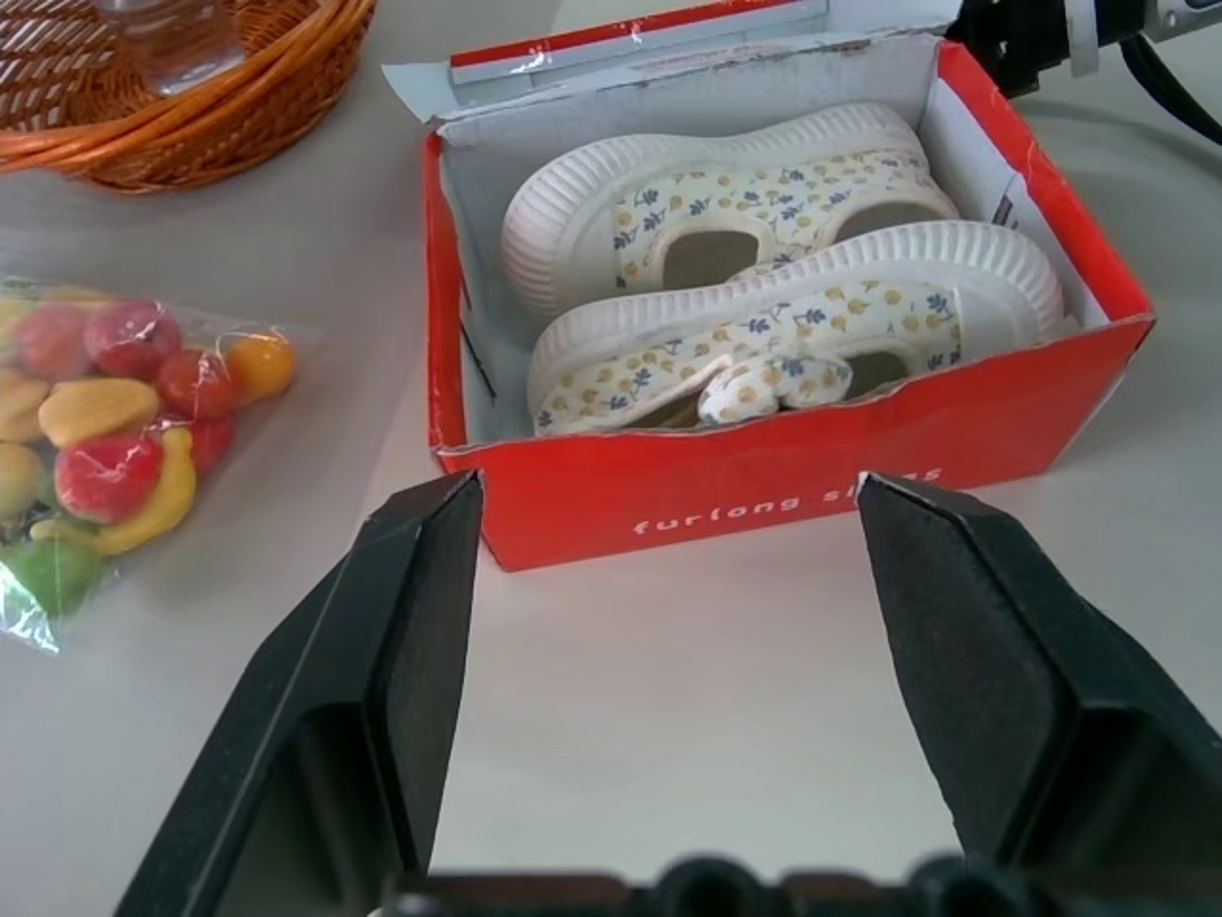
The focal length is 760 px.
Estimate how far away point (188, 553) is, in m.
0.287
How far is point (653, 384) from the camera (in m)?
0.216
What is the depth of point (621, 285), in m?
0.256
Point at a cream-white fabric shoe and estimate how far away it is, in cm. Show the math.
Position in the image: (642, 211)
Edges: (502, 244), (925, 156)
Size in pixels = √((925 - 502)² + (244 - 156)²) = 432 px
True size ≈ 14.5 cm
Distance = focal length × true size / size in pixels = 760 × 14.5 / 432 = 25.5 cm
